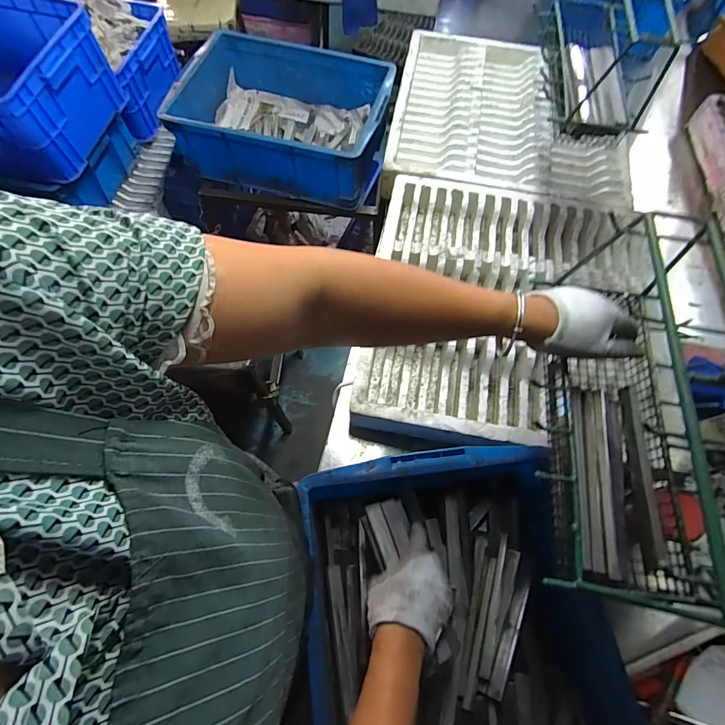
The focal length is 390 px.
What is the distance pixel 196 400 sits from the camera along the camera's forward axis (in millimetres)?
273

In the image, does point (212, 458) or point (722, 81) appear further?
point (722, 81)

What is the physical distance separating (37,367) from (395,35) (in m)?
2.522

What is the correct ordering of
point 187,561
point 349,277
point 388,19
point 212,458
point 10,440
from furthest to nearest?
point 388,19, point 349,277, point 212,458, point 187,561, point 10,440

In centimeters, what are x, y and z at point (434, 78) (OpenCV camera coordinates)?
(18.6, -73.5, 101.3)

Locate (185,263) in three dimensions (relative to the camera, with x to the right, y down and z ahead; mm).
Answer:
(-103, -58, 228)

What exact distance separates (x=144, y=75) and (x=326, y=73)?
21.58 inches

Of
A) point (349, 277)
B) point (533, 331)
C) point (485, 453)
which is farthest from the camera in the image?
point (485, 453)

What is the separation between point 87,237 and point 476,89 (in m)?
1.078

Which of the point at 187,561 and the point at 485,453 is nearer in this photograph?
the point at 187,561

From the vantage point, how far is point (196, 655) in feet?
0.654

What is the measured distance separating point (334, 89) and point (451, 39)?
34.0 cm

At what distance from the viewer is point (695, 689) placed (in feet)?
1.754

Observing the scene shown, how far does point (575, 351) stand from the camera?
0.376m

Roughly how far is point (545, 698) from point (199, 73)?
1.381 metres

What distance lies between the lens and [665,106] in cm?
112.8

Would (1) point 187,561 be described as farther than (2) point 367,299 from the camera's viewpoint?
No

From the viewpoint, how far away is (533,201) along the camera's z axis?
0.814 m

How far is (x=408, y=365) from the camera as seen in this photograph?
689 millimetres

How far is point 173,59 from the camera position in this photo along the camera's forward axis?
1.225 m

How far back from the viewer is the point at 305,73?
3.401 ft

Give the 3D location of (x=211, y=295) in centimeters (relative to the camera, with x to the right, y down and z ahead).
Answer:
(-9.0, -4.0, 23.4)

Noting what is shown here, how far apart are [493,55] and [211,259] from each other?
120.0 centimetres
